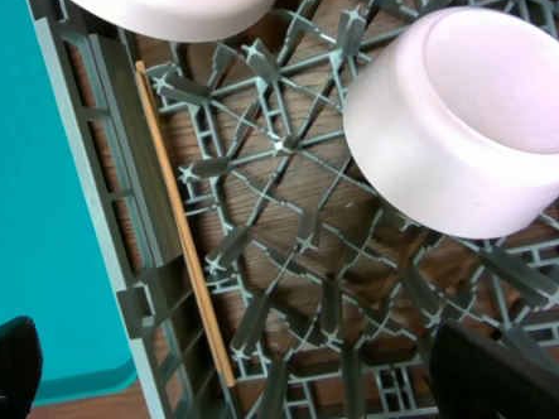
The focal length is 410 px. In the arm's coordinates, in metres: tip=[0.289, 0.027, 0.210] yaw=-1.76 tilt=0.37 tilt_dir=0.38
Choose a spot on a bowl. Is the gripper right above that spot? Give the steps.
Bowl: at (477, 124)
Spot straight below the gripper: (293, 207)
Offset right in the image ≈ 0.081 m
Offset up in the image ≈ 0.053 m
Image right, in the arm's axes = (cos(yaw), sin(yaw)) = (cos(-1.76), sin(-1.76)) = (-0.188, -0.982)
Image up, in the arm's axes = (-sin(yaw), cos(yaw)) = (0.982, -0.188)
Move = offset right × image right + offset up × image up = 0.081 × (-0.188, -0.982) + 0.053 × (0.982, -0.188) = (0.037, -0.090) m
Target = tip + move = (0.289, 0.027) + (0.037, -0.090) = (0.326, -0.063) m
Distance to move = √(0.037² + (-0.090)²) = 0.097 m
Lined up (within 0.02 m)? 0.097 ≥ 0.02, so no
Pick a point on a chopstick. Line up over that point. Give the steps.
Chopstick: at (184, 222)
Spot straight below the gripper: (293, 207)
Offset right in the image ≈ -0.076 m
Offset up in the image ≈ -0.013 m
Image right, in the arm's axes = (cos(yaw), sin(yaw)) = (cos(-1.76), sin(-1.76)) = (-0.188, -0.982)
Image up, in the arm's axes = (-sin(yaw), cos(yaw)) = (0.982, -0.188)
Move = offset right × image right + offset up × image up = -0.076 × (-0.188, -0.982) + (-0.013) × (0.982, -0.188) = (0.002, 0.077) m
Target = tip + move = (0.289, 0.027) + (0.002, 0.077) = (0.291, 0.104) m
Distance to move = √(0.002² + 0.077²) = 0.077 m
Lined up to begin with (within 0.02 m)? 0.077 ≥ 0.02, so no
